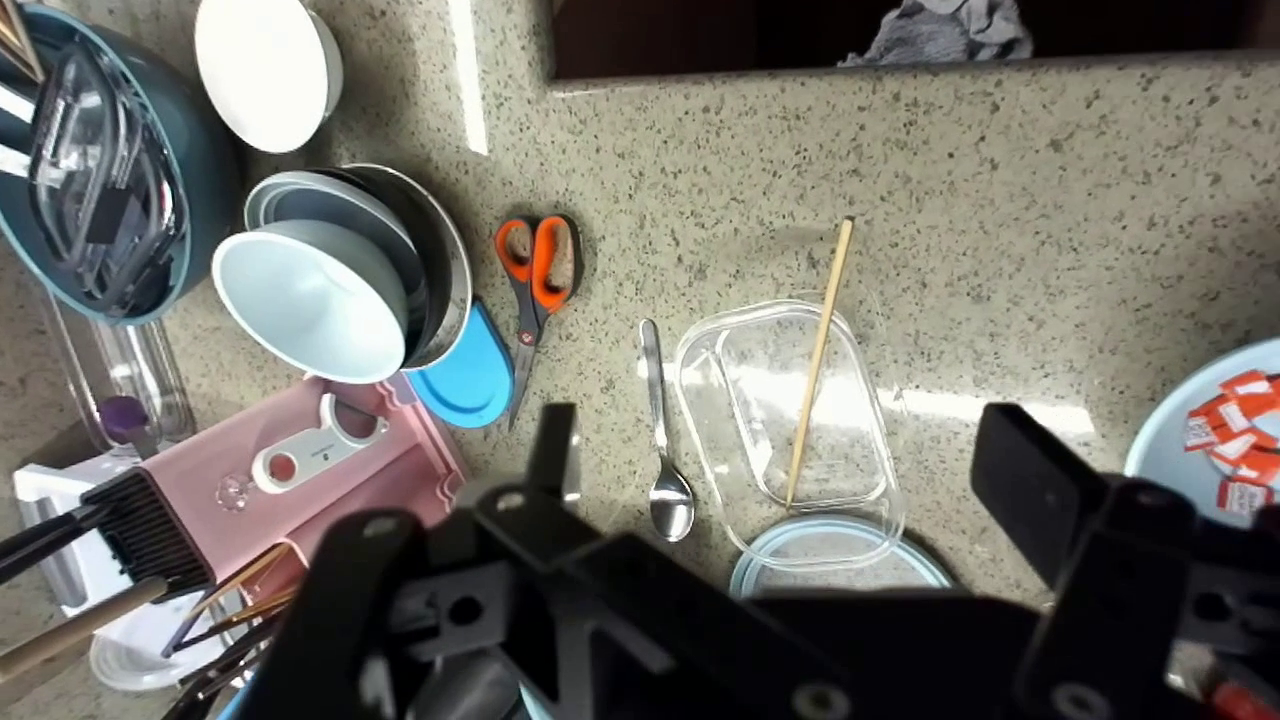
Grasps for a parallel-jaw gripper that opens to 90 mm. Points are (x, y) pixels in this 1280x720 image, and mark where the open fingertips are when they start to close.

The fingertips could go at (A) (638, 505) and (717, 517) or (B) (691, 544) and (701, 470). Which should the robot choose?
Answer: A

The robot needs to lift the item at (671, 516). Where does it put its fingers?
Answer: [[646, 501], [707, 504]]

